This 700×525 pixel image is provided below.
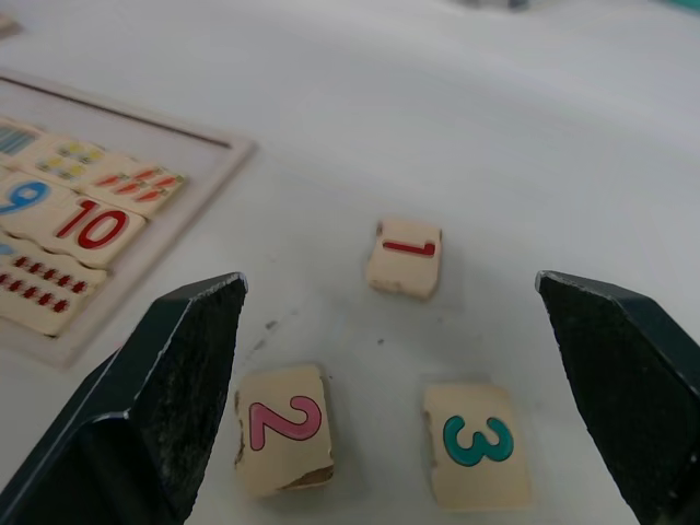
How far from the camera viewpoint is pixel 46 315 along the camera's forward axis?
14.3cm

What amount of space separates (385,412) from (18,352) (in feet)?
0.396

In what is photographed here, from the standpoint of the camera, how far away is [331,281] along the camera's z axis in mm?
163

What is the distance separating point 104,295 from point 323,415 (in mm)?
90

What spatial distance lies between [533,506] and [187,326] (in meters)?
0.107

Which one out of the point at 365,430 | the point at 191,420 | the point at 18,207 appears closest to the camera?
the point at 191,420

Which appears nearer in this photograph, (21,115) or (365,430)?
(365,430)

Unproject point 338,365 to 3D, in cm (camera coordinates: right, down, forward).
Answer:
(-0.4, 3.6, 14.2)

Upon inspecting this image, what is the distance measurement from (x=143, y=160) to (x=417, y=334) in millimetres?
147

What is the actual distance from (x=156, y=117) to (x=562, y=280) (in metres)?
0.208

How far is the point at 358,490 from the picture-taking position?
0.119 meters

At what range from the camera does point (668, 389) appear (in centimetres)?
6.2

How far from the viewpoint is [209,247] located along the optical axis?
170mm

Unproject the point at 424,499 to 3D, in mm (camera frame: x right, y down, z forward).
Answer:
(21, 67, 118)

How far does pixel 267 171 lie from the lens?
7.83 inches

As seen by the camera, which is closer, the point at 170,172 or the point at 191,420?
the point at 191,420

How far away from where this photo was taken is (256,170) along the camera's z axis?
0.199 meters

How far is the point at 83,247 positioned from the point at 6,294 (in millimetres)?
29

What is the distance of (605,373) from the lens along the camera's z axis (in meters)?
0.077

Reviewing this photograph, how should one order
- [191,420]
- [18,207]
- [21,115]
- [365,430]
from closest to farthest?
[191,420] → [365,430] → [18,207] → [21,115]

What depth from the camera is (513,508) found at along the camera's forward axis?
4.55 inches

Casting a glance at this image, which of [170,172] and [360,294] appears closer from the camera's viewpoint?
[360,294]

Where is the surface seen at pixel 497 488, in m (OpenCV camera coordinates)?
(0.041, 0.064, 0.117)
